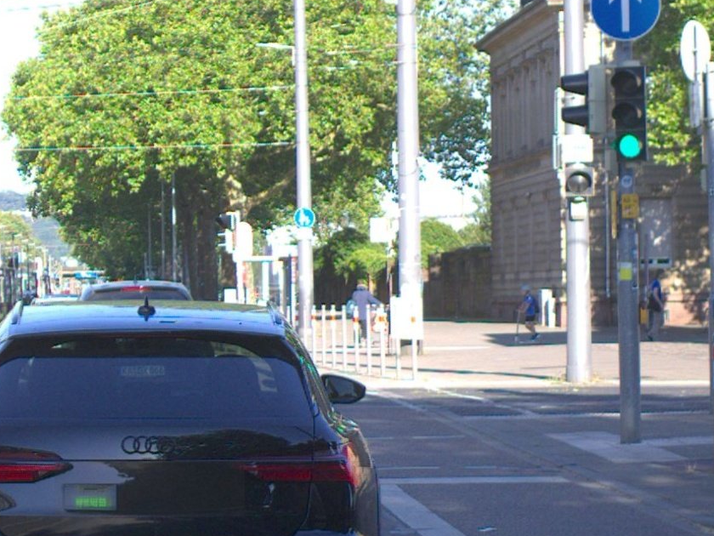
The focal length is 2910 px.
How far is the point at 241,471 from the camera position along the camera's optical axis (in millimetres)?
10541

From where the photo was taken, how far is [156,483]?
10.4 m

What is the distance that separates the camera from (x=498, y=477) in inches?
869

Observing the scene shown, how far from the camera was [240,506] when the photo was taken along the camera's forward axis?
1042cm

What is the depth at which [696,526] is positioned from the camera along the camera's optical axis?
1793 cm

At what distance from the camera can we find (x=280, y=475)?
34.4 feet

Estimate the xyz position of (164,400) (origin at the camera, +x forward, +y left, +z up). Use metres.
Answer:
(10.67, 0.71, -0.48)

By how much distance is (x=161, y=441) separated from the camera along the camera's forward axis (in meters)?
10.5

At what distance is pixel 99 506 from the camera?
1046cm

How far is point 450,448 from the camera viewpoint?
83.7 feet

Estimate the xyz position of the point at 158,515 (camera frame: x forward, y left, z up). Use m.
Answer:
(10.48, 0.72, -0.89)

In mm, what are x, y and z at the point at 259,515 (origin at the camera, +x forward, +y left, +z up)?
(10507, 351, -887)
